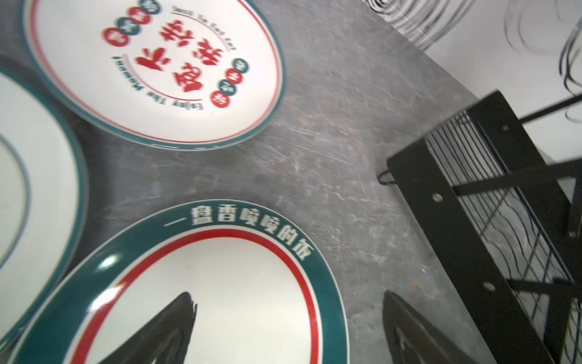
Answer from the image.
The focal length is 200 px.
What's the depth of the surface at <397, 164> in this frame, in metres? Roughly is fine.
Approximately 0.24 metres
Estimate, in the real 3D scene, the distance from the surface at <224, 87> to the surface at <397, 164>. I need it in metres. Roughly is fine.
Approximately 0.21 metres
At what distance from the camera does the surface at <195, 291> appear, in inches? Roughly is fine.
Approximately 6 inches
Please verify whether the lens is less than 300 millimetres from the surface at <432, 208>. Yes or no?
Yes
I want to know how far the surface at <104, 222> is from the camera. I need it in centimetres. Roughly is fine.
Approximately 15 centimetres
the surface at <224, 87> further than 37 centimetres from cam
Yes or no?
No
